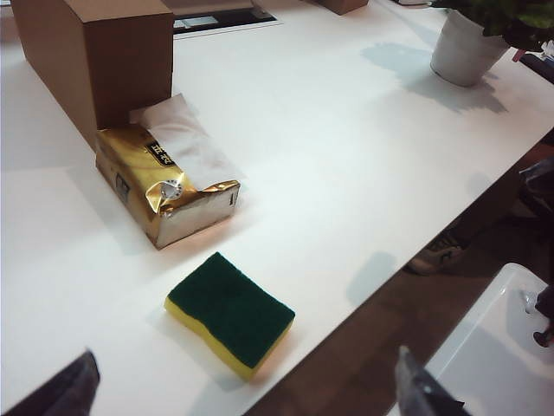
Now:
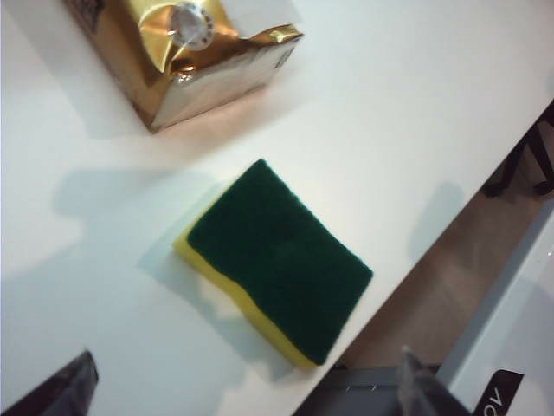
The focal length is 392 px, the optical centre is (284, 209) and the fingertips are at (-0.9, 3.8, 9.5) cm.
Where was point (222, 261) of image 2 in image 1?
[188, 307]
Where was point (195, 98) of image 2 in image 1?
[178, 225]
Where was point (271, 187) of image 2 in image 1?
[222, 267]
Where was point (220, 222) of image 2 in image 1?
[188, 286]
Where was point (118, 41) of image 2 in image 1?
[137, 203]
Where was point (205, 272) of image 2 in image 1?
[183, 320]
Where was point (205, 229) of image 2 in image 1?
[179, 290]
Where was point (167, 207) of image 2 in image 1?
[164, 288]
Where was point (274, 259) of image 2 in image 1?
[224, 307]
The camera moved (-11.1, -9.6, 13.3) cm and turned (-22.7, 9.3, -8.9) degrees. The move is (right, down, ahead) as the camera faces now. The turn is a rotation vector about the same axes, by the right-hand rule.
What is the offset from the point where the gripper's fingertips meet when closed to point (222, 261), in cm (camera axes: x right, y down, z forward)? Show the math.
Same point in image 1: (188, 307)
Lens distortion: small
Without the rotation = (188, 307) rotated by (22.7, -9.3, 8.9) degrees = (116, 129)
Shift in y = 129 - 261 = -132 px
Pixels from centre = 129 - 209 = -80 px
Depth = (focal length * move down - pixels from centre * move ahead) / shift = (392 * (-9.6) - (-80) * 13.3) / (-132) = (-3763.2 - (-1064)) / (-132) = -2699.2 / (-132) = 20.4 cm
Right of the camera = (x - centre x) * depth / focal length = (222 - 284) * 20.4 / 392 = -3.2 cm
Down from the camera = (y - centre y) * depth / focal length = (261 - 209) * 20.4 / 392 = 2.7 cm
From the fingertips = (right, down, depth) - fingertips = (-3.2, 2.7, 20.4) - (-0.9, 3.8, 9.5) = (-2.3, -1.1, 10.9) cm
Between the fingers? no
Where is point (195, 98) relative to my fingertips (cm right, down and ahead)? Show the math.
Same point in image 1: (178, 225)
Lens distortion: small
Without the rotation = (178, 225) rotated by (22.7, -9.3, 8.9) degrees = (106, 34)
Shift in x = 106 - 195 = -89 px
Pixels from centre = 106 - 284 = -178 px
Depth = (focal length * move right - pixels from centre * move ahead) / shift = (392 * (-11.1) - (-178) * 13.3) / (-89) = (-4351.2 - (-2367.4)) / (-89) = -1983.8 / (-89) = 22.3 cm
Right of the camera = (x - centre x) * depth / focal length = (195 - 284) * 22.3 / 392 = -5.1 cm
Down from the camera = (y - centre y) * depth / focal length = (98 - 209) * 22.3 / 392 = -6.3 cm
From the fingertips = (right, down, depth) - fingertips = (-5.1, -6.3, 22.3) - (-0.9, 3.8, 9.5) = (-4.2, -10.1, 12.8) cm
Between the fingers? no
